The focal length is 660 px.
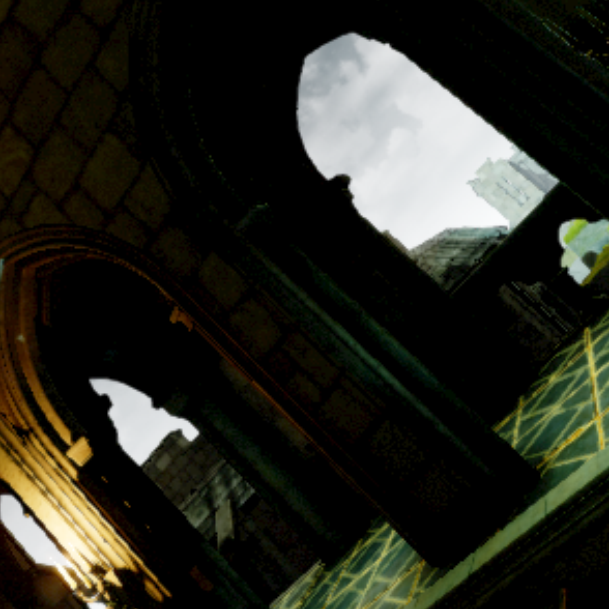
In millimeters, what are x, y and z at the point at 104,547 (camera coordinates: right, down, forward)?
(-1927, 2305, 6301)

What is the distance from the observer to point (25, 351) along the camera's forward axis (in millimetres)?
6565

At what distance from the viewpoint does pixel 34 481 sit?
20.9ft

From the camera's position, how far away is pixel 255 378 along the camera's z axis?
549cm

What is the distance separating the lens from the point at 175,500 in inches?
902

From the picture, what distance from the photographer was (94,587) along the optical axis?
6015 millimetres

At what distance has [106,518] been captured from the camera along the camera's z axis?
638 centimetres

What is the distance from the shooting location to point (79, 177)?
18.5ft

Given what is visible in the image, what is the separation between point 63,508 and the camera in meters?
6.33

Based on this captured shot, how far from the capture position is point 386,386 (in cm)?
513
